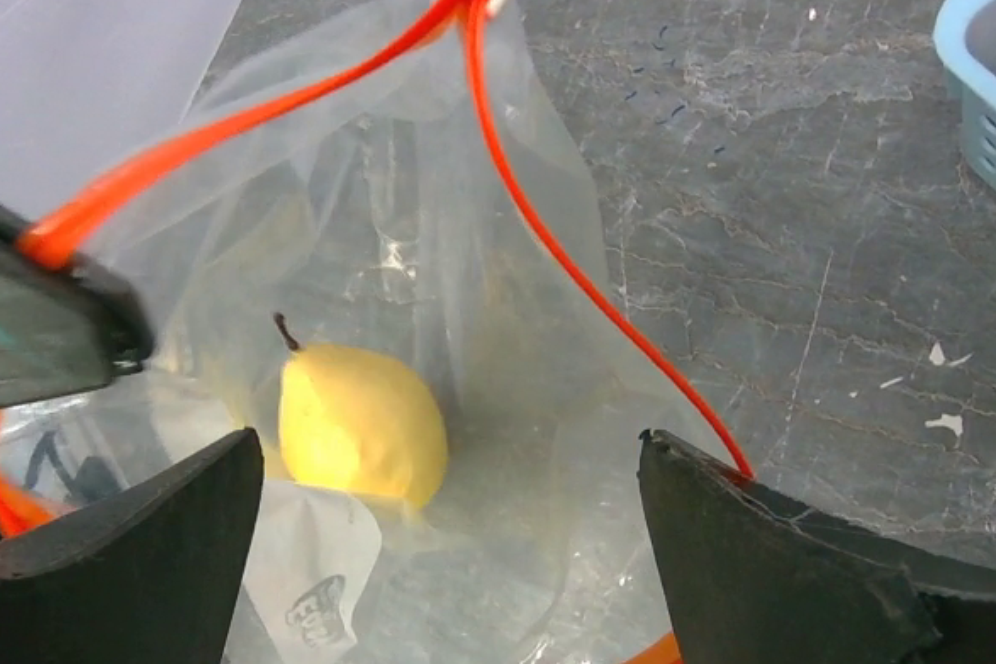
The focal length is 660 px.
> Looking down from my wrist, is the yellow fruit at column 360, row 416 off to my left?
Yes.
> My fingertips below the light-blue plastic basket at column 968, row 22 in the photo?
Yes.
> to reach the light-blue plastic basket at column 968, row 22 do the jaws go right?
Yes.
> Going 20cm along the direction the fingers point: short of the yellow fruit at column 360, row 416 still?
No.
